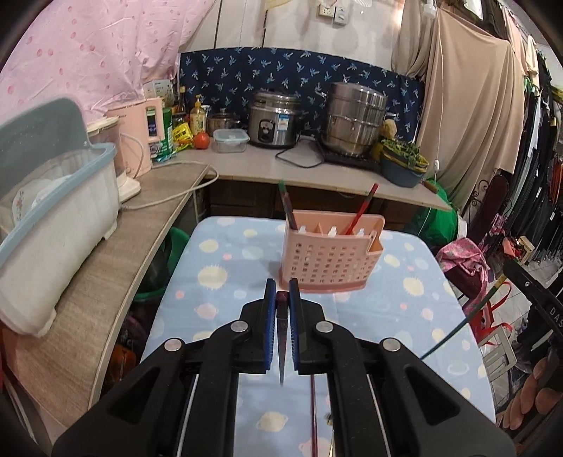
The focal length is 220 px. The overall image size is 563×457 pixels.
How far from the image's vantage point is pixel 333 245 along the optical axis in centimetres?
33.8

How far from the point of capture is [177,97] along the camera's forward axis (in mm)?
979

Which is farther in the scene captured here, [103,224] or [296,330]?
[103,224]

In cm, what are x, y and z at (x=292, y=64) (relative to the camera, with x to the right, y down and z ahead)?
(5.4, -86.8, 91.0)

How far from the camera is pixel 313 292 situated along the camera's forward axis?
16.08 inches

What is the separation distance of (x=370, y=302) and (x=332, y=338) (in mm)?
381

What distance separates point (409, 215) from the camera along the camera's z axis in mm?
950

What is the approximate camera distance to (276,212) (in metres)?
0.94

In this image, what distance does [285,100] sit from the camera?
0.83 m

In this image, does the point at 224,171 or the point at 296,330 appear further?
the point at 224,171

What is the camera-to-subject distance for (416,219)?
1.00 meters

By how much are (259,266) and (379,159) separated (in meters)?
0.79

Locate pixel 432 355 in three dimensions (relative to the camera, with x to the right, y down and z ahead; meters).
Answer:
(0.292, 0.248, 0.289)

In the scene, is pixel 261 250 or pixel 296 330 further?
pixel 261 250

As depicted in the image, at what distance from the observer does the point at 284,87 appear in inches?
39.38

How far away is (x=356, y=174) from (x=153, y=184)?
767 mm

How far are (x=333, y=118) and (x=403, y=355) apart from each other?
3.071 feet
